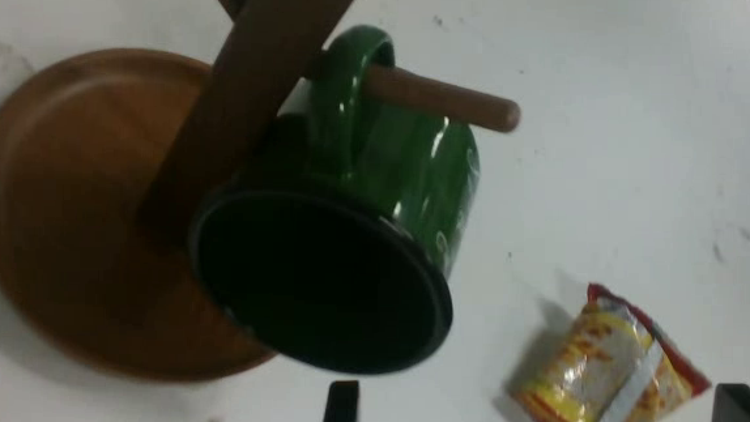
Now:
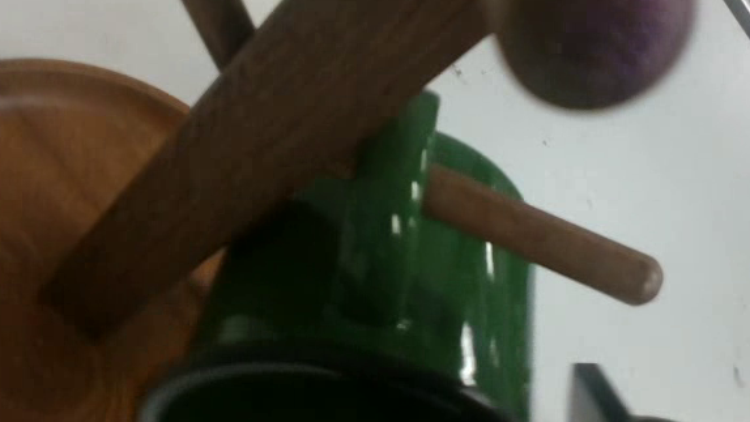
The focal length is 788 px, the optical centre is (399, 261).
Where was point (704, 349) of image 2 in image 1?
[683, 234]
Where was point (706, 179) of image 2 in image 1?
[678, 91]
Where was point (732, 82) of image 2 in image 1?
[701, 4]
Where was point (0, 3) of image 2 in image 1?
[79, 11]
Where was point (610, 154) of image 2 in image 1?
[584, 78]
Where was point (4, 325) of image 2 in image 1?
[115, 235]
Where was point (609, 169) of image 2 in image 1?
[584, 90]
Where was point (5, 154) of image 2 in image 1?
[99, 118]
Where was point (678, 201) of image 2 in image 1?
[652, 112]
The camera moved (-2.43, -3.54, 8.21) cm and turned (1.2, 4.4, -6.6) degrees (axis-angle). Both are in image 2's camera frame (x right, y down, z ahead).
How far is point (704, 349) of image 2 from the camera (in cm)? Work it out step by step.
In image 1: (683, 234)
Lens distortion: small
Without the rotation = (683, 234) rotated by (-1.2, -4.4, 6.6) degrees = (617, 280)
Parallax in x = 617 - 704 = -87 px
Pixels from centre = 617 - 399 = 218 px
Depth = (focal length × move right - pixels from centre × move ahead) / parallax = (788 × (-2.43) - 218 × 8.21) / (-87) = (-1914.84 - 1789.78) / (-87) = -3704.62 / (-87) = 42.6 cm
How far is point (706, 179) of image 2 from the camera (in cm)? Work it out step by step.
In image 1: (678, 91)
Lens distortion: small
Without the rotation = (678, 91) rotated by (-1.2, -4.4, 6.6) degrees = (627, 141)
Parallax in x = 627 - 706 = -79 px
Pixels from centre = 627 - 399 = 228 px
Depth = (focal length × move right - pixels from centre × move ahead) / parallax = (788 × (-2.43) - 228 × 8.21) / (-79) = (-1914.84 - 1871.88) / (-79) = -3786.72 / (-79) = 47.9 cm
